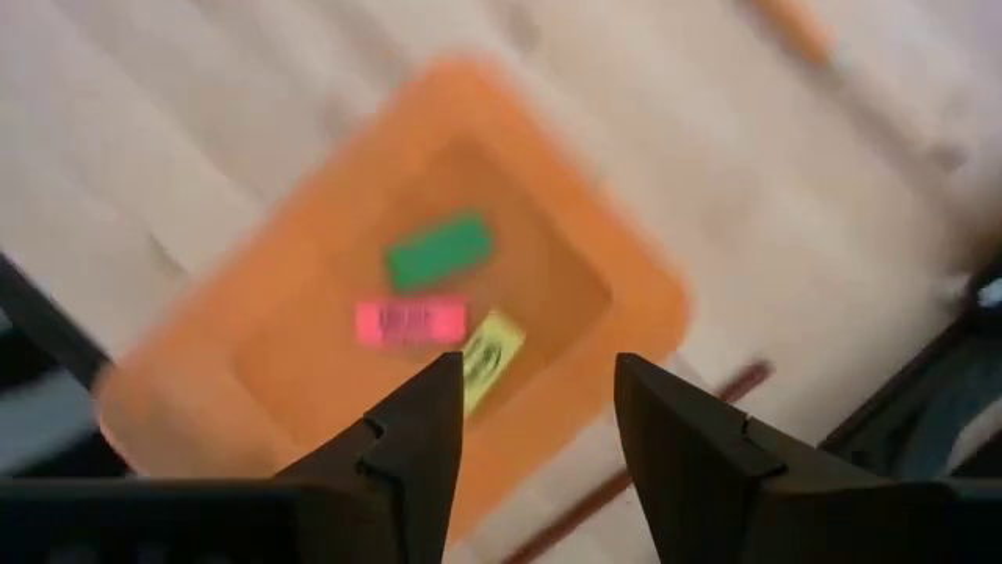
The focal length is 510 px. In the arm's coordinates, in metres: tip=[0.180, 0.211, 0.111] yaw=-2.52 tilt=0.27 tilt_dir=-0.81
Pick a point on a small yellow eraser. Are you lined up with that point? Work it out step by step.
Small yellow eraser: pixel (495, 342)
Spot straight below the gripper: (530, 301)
Offset right in the picture ≈ -0.016 m
Offset up in the picture ≈ -0.018 m
Picture right, in the arm's axes = (cos(yaw), sin(yaw)) = (cos(-2.52), sin(-2.52)) = (-0.813, -0.582)
Picture up, in the arm's axes = (-sin(yaw), cos(yaw)) = (0.582, -0.813)
Move = offset right * picture right + offset up * picture up = -0.016 * (-0.813, -0.582) + (-0.018) * (0.582, -0.813) = (0.003, 0.024) m
New position = tip + move = (0.180, 0.211) + (0.003, 0.024) = (0.183, 0.235) m
Distance to move = sqrt(0.003^2 + 0.024^2) = 0.024 m
Lined up (within 0.02 m)? 0.024 >= 0.02, so no
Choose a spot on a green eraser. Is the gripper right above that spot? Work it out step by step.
Green eraser: pixel (446, 249)
Spot straight below the gripper: (530, 301)
Offset right in the picture ≈ -0.038 m
Offset up in the picture ≈ 0.023 m
Picture right, in the arm's axes = (cos(yaw), sin(yaw)) = (cos(-2.52), sin(-2.52)) = (-0.813, -0.582)
Picture up, in the arm's axes = (-sin(yaw), cos(yaw)) = (0.582, -0.813)
Move = offset right * picture right + offset up * picture up = -0.038 * (-0.813, -0.582) + 0.023 * (0.582, -0.813) = (0.044, 0.003) m
New position = tip + move = (0.180, 0.211) + (0.044, 0.003) = (0.224, 0.214) m
Distance to move = sqrt(0.044^2 + 0.003^2) = 0.044 m
Lined up (within 0.02 m)? 0.044 >= 0.02, so no
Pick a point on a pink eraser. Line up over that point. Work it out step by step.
Pink eraser: pixel (395, 321)
Spot straight below the gripper: (530, 301)
Offset right in the picture ≈ -0.061 m
Offset up in the picture ≈ -0.009 m
Picture right, in the arm's axes = (cos(yaw), sin(yaw)) = (cos(-2.52), sin(-2.52)) = (-0.813, -0.582)
Picture up, in the arm's axes = (-sin(yaw), cos(yaw)) = (0.582, -0.813)
Move = offset right * picture right + offset up * picture up = -0.061 * (-0.813, -0.582) + (-0.009) * (0.582, -0.813) = (0.044, 0.043) m
New position = tip + move = (0.180, 0.211) + (0.044, 0.043) = (0.224, 0.254) m
Distance to move = sqrt(0.044^2 + 0.043^2) = 0.062 m
Already lined up (within 0.02 m)? 0.062 >= 0.02, so no
